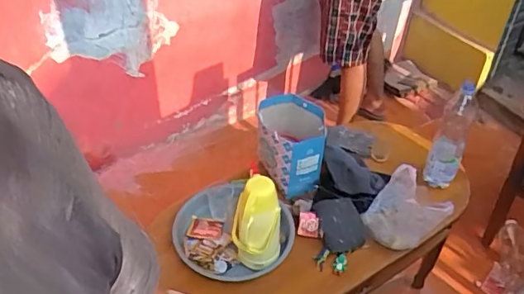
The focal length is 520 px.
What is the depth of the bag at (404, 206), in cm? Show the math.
Endpoints: (416, 170), (365, 225)
Real span ≈ 19.2 cm
Span in pixels = √((416 − 365)² + (225 − 170)²) = 75 px
Depth = focal length × real span / span in pixels = 520 × 19.2 / 75 = 133.1 cm
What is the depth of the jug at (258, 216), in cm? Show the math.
Endpoints: (256, 174), (256, 269)
Real span ≈ 21.6 cm
Span in pixels = 269 − 174 = 95 px
Depth = focal length × real span / span in pixels = 520 × 21.6 / 95 = 118.2 cm
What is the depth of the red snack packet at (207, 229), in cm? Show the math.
Endpoints: (188, 229), (222, 232)
Real span ≈ 8.8 cm
Span in pixels = √((222 − 188)² + (232 − 229)²) = 34 px
Depth = focal length × real span / span in pixels = 520 × 8.8 / 34 = 134.6 cm
